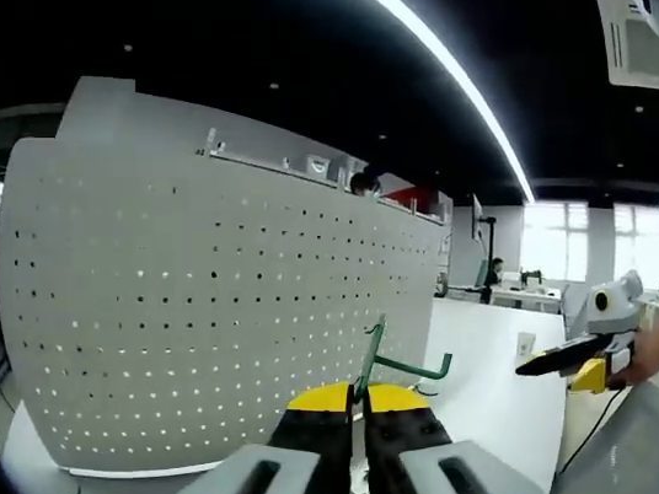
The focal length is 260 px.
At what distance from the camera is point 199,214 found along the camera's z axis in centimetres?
23.2

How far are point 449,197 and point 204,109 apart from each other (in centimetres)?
473.5

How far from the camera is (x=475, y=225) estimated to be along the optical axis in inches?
73.75

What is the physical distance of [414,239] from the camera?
0.466 meters

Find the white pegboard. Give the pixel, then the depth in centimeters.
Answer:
[202, 291], 23.6 centimeters

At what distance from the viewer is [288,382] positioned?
301 millimetres

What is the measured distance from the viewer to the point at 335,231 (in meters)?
0.342

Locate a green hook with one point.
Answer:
(387, 363)

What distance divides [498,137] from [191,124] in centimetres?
342.4

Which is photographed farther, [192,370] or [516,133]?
[516,133]

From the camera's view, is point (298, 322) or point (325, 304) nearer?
point (298, 322)

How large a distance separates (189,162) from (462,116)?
10.592ft

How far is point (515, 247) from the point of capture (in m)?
4.380

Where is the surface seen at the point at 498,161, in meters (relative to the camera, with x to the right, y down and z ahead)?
(2.624, -1.405, 3.320)

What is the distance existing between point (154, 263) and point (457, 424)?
515 mm

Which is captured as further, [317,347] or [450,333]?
[450,333]

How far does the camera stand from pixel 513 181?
3.827 m

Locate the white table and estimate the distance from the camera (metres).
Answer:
(498, 390), 0.447 metres

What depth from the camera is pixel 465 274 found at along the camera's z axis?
4.625 m

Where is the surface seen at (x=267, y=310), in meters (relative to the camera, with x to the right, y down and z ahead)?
(-0.071, 0.071, 0.283)
